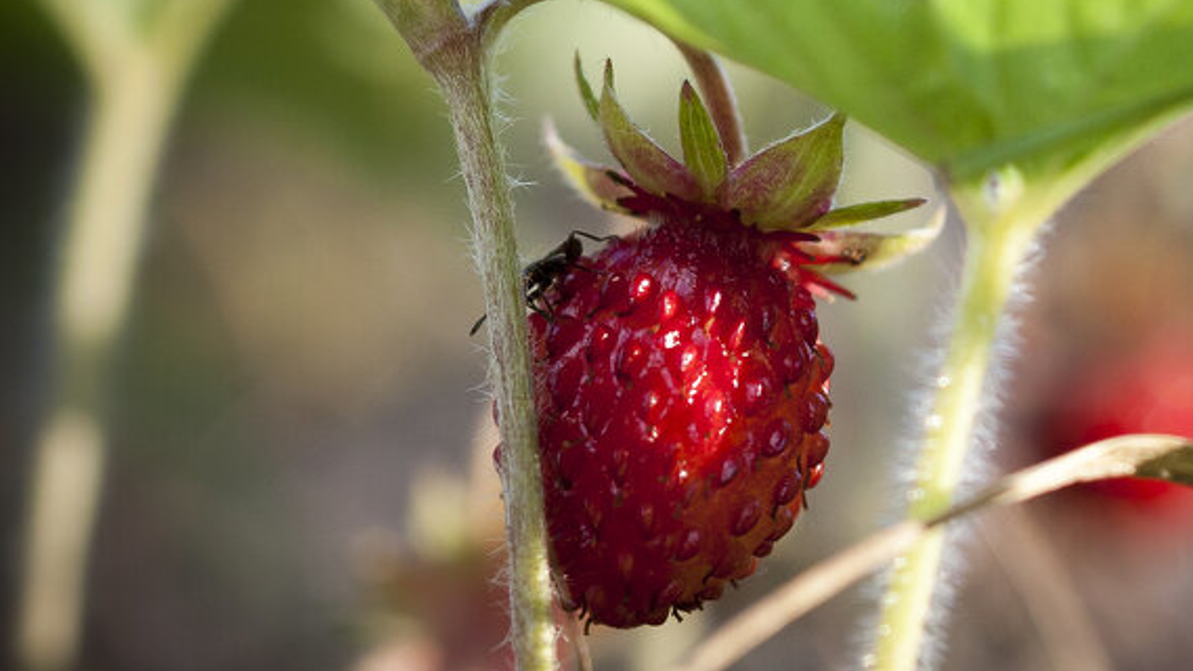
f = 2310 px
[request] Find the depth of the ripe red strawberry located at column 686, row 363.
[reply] Roughly 82 mm.
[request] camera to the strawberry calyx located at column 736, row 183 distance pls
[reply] Roughly 86 mm.
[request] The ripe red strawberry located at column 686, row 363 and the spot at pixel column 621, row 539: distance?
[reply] Roughly 7 mm.
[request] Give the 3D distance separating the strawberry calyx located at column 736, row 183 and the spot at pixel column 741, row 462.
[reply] Roughly 10 mm.
